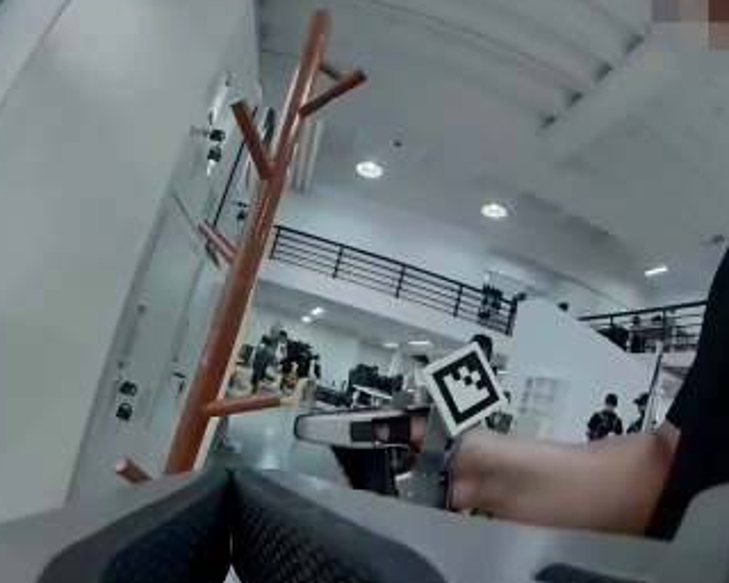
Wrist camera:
Question: how far between point <456, 235> and point <281, 288>
(in m) Reply in plain English.
Answer: About 2.53 meters, straight-line.

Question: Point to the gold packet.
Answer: The camera can't see the gold packet from here.

Question: What depth does the camera see point <479, 62> at in m? Reply in plain English.
Answer: Depth: 1.92 meters.

Question: Locate a coat stand with one point.
Answer: <244, 265>

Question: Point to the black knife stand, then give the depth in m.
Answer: I can't see the black knife stand here.

